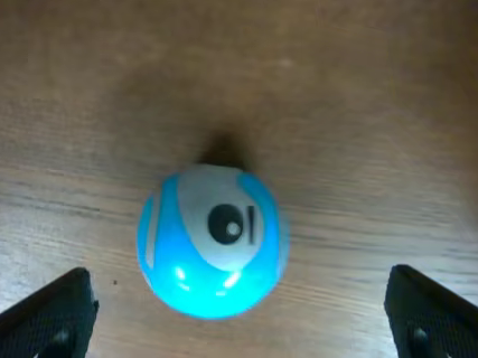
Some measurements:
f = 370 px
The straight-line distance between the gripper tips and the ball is 1.1 inches.
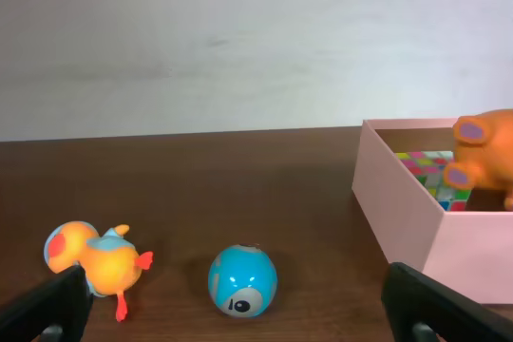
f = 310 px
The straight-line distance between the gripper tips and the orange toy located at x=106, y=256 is 8.6 inches.
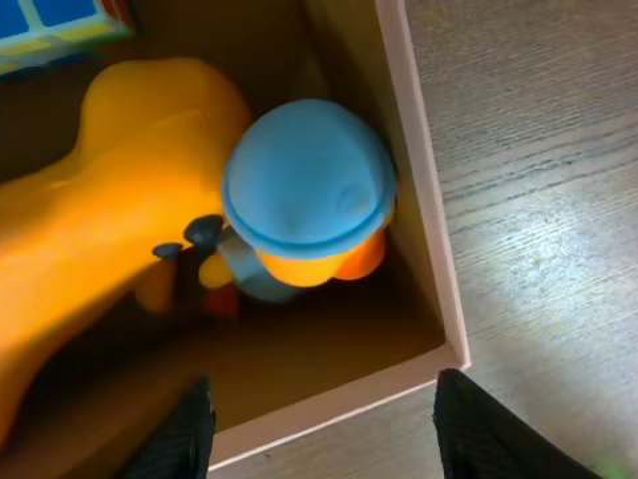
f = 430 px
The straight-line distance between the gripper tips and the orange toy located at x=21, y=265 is 4.2 inches.
